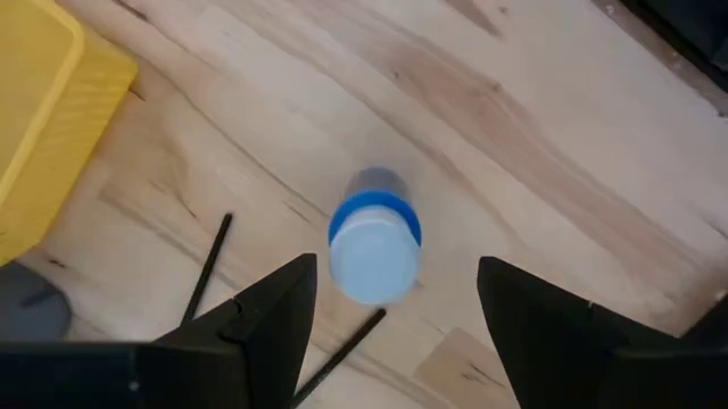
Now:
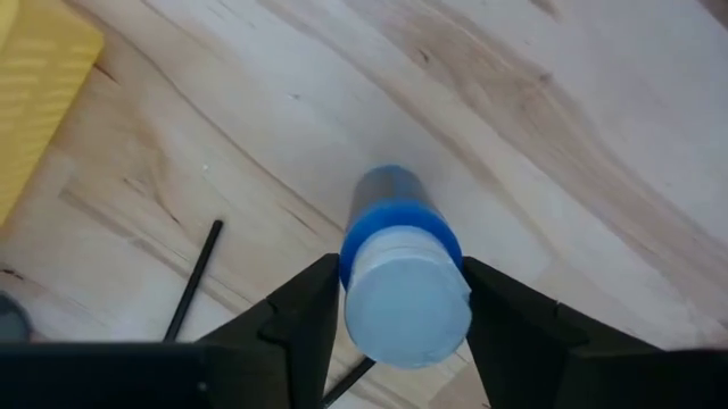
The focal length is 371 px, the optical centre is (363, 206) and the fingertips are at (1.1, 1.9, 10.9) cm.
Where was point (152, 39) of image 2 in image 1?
[175, 66]
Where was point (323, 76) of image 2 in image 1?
[315, 93]
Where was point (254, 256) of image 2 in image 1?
[258, 244]
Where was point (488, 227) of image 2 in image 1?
[461, 218]
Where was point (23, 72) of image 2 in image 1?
[80, 95]
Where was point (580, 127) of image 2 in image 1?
[528, 127]
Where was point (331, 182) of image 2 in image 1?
[325, 182]
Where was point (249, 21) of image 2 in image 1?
[253, 49]
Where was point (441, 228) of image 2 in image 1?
[406, 209]
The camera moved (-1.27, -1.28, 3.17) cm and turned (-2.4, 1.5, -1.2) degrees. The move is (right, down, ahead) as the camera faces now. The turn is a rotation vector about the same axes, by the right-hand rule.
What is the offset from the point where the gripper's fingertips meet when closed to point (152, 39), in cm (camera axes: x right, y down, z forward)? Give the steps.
In image 1: (175, 66)
Lens distortion: small
With the camera's turn undone = (175, 66) rotated by (2.4, -1.5, 1.2) degrees = (162, 42)
Shift in x = 162 − 152 = 10 px
Pixels from centre = 162 − 363 = -201 px
Depth = (focal length × move right − pixels from centre × move ahead) / shift = (371 × (-1.27) − (-201) × 3.17) / 10 = (-471.17 − (-637.17)) / 10 = 166 / 10 = 16.6 cm
Right of the camera ≈ -9.6 cm
Down from the camera ≈ -7.6 cm
From the fingertips = (right, down, depth) − fingertips = (-9.6, -7.6, 16.6) − (1.1, 1.9, 10.9) = (-10.7, -9.5, 5.7) cm
Between the fingers? no
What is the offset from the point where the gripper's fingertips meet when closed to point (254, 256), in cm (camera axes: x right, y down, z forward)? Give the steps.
In image 1: (258, 244)
Lens distortion: small
With the camera's turn undone = (258, 244) rotated by (2.4, -1.5, 1.2) degrees = (247, 226)
Shift in y = 226 − 256 = -30 px
Pixels from centre = 226 − 206 = 20 px
Depth = (focal length × move down − pixels from centre × move ahead) / shift = (371 × (-1.28) − 20 × 3.17) / (-30) = (-474.88 − 63.4) / (-30) = -538.28 / (-30) = 17.9 cm
Right of the camera = (x − centre x) × depth / focal length = (254 − 363) × 17.9 / 371 = -5.3 cm
Down from the camera = (y − centre y) × depth / focal length = (256 − 206) × 17.9 / 371 = 2.4 cm
From the fingertips = (right, down, depth) − fingertips = (-5.3, 2.4, 17.9) − (1.1, 1.9, 10.9) = (-6.4, 0.5, 7.0) cm
Between the fingers? no
